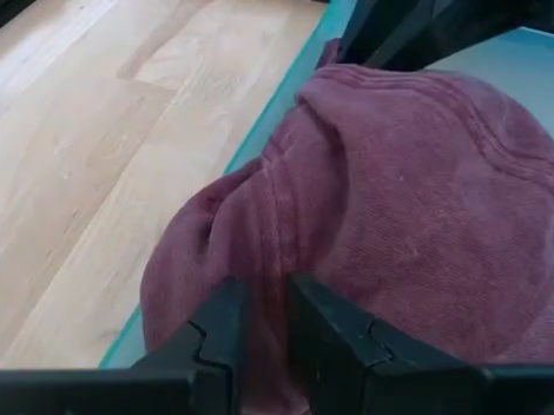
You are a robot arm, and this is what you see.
(1) Which side of centre, left or right, is the only one the part of the teal tray at pixel [539, 65] is present in?
[A] left
[B] right
Solution: [B] right
(2) Would a small leftward step of the gripper, as seen by the wrist camera, shrink its side-to-side gap to the maroon hat at pixel [408, 196]?
[A] yes
[B] no
Solution: [B] no
